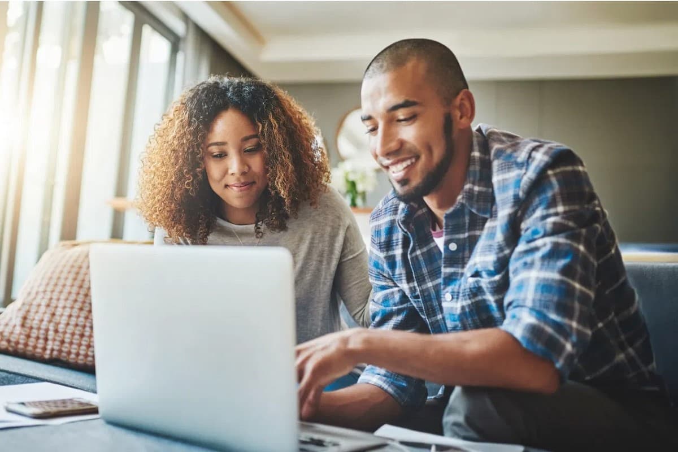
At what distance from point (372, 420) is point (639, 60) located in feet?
16.1

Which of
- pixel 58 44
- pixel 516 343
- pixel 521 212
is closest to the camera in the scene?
pixel 516 343

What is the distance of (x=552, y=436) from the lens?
2.66 feet

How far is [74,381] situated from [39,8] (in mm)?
2546

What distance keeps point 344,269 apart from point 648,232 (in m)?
4.67

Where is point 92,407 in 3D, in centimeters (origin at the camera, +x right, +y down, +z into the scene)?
(-38, 28, 93)

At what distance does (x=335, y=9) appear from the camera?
4.59 meters

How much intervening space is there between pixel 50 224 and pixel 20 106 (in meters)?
0.72

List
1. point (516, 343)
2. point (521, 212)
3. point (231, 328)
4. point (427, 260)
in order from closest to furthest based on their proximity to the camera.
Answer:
1. point (231, 328)
2. point (516, 343)
3. point (521, 212)
4. point (427, 260)

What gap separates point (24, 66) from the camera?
3092mm

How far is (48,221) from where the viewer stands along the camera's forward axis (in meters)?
3.43

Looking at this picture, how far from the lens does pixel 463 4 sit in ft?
14.4

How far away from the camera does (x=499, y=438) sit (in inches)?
30.4

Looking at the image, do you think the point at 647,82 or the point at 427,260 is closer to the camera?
the point at 427,260

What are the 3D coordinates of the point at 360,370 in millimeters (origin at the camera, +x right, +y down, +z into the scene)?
(52, 353, 1447)

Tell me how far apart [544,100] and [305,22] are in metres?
2.31

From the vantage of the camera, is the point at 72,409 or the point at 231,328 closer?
the point at 231,328

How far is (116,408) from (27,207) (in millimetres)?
2883

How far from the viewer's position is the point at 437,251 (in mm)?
1144

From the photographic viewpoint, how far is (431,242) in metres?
1.15

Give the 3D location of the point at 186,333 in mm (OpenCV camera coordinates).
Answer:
(-182, 128, 707)

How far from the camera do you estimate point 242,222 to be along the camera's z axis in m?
1.54

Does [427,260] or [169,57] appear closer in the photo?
[427,260]
